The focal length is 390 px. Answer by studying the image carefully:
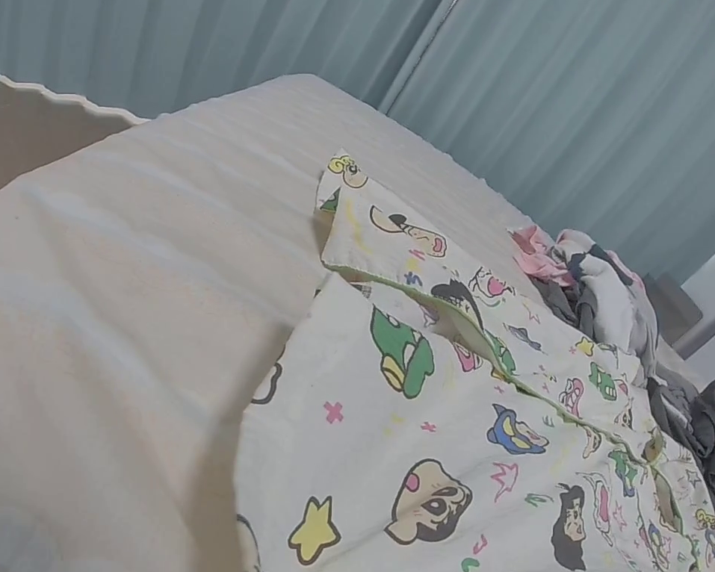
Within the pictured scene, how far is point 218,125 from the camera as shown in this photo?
39.6cm

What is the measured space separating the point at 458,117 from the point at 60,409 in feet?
5.124

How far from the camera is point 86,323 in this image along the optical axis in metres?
0.123

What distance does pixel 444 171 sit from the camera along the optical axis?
37.44 inches

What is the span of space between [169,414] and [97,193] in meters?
0.156

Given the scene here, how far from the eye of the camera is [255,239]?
240mm

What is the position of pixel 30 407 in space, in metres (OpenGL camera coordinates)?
(-0.099, -0.033, -0.086)

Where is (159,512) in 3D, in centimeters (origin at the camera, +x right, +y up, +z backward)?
(-5.4, -6.3, -8.6)

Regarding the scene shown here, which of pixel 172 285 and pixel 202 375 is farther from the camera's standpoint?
pixel 172 285

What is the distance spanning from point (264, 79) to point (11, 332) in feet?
4.834

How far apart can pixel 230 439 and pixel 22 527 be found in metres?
0.073

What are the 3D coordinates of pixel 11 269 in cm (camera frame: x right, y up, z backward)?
(-13.9, 1.5, -12.1)

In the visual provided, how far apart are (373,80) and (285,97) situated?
0.780m

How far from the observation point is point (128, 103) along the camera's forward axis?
1.340 metres

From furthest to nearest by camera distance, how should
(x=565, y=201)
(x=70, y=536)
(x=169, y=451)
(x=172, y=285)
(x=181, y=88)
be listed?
(x=565, y=201), (x=181, y=88), (x=172, y=285), (x=169, y=451), (x=70, y=536)

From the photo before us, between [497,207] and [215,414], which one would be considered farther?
[497,207]

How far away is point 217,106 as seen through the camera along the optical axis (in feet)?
1.521

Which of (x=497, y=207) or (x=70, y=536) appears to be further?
(x=497, y=207)

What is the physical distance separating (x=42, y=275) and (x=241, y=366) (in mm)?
94

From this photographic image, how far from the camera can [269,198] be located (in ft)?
0.991

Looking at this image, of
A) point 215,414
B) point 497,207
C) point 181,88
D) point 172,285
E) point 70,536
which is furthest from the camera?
point 181,88

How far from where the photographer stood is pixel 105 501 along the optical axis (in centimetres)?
8.0

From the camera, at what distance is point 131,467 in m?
0.092
